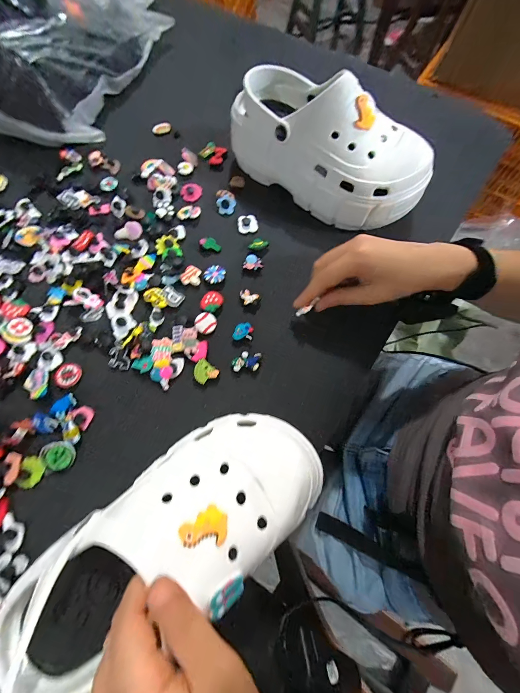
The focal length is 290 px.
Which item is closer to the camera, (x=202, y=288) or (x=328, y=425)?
(x=202, y=288)

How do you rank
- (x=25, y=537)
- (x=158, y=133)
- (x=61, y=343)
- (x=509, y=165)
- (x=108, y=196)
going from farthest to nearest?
(x=509, y=165)
(x=158, y=133)
(x=108, y=196)
(x=61, y=343)
(x=25, y=537)

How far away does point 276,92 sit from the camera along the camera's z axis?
14.27 inches

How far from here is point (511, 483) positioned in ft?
0.720

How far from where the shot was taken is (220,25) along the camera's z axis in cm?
60.0

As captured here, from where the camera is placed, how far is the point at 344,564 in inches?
15.70

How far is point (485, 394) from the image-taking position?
0.961 feet

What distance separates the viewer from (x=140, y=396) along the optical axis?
31.0 cm

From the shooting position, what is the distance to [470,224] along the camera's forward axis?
125.0 centimetres

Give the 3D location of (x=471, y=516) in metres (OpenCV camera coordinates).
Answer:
(0.174, 0.140, 0.239)

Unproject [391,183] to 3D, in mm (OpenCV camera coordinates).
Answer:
(142, -176, 314)

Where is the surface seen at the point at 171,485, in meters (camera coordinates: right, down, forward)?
(-0.064, 0.101, 0.212)

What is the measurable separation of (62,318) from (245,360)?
220 mm

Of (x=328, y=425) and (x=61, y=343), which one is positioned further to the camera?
(x=328, y=425)

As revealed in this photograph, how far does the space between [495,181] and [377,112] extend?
1.222 metres

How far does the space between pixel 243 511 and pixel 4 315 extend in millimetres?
345

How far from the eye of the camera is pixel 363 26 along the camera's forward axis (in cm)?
194.0

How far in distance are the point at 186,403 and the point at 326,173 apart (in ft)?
0.983

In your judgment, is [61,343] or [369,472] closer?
[61,343]

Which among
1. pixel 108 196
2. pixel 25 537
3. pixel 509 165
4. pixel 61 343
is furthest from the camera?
pixel 509 165

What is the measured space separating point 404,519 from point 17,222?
0.607 m

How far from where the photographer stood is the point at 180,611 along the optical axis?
0.154 m

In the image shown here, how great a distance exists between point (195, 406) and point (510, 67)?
1119 millimetres
